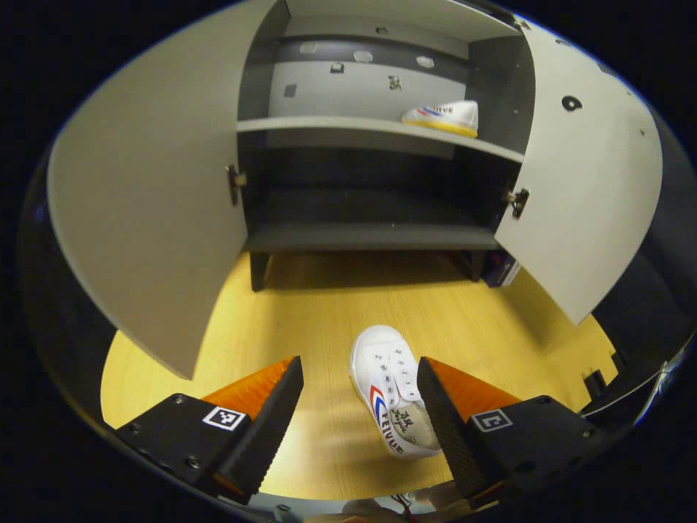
Tell me which of the point at (349, 136) and the point at (223, 291) is more distant from the lens. Answer in a sentence. That would be the point at (349, 136).
I'm wondering how far the point at (223, 291) is from the point at (233, 152). Tell me briefly. Around 29.7 centimetres, point to point.
Estimate depth: the point at (323, 232). Tell me briefly. Maybe 38.0 centimetres.
From where the camera stands, is the point at (527, 222) or the point at (226, 405) closer? Tell me briefly. The point at (226, 405), by the look of it.
Which of the point at (233, 152) and the point at (484, 253) is at the front, depth-wise? Tell me briefly. Going with the point at (233, 152).
Please estimate how far the point at (323, 232) lies from the point at (484, 253). Tell me briefly. Best guess: 35.3 centimetres.
